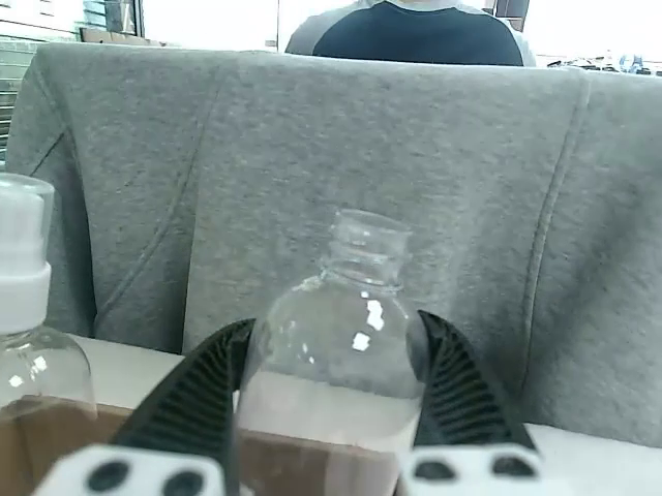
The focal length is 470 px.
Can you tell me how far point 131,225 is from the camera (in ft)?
1.030

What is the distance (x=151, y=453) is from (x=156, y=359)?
25.0 cm

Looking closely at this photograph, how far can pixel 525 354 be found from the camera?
0.294 meters

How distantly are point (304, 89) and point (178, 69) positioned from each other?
0.082 meters

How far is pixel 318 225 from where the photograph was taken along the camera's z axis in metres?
0.259

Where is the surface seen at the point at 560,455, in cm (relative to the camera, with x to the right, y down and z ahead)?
(11.9, 11.2, 25.3)

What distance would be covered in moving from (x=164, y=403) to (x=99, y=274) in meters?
0.280

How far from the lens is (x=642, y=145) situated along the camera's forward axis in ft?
0.754

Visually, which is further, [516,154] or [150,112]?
[150,112]

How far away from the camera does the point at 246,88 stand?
25.2cm

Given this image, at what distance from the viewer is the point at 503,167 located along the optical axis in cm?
24.1

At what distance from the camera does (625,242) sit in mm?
247

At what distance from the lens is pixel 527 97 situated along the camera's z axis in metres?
0.227

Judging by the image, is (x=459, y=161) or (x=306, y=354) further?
(x=459, y=161)

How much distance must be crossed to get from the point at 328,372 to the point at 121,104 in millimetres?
253

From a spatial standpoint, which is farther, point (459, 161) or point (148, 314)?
point (148, 314)

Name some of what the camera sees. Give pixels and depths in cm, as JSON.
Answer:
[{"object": "grey cloth", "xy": [465, 186], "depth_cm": 24.3}]

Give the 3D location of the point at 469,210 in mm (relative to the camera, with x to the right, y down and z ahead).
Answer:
(69, -20, 249)
